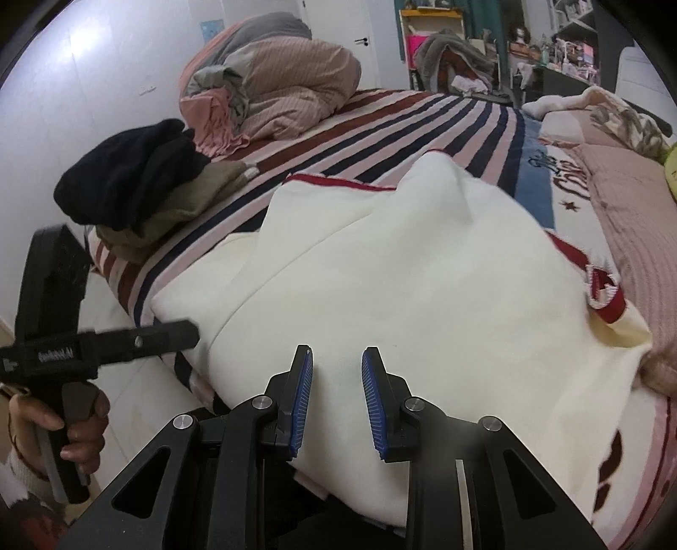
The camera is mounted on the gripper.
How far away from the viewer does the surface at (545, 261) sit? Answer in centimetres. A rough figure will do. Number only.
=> 16
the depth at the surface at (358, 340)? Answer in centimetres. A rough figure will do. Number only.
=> 14
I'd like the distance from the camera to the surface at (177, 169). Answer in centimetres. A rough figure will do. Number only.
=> 30
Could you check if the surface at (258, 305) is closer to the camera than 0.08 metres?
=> Nope
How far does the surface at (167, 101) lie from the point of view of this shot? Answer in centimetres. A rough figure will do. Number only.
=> 146
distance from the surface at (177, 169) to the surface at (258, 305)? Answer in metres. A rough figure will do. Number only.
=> 0.28
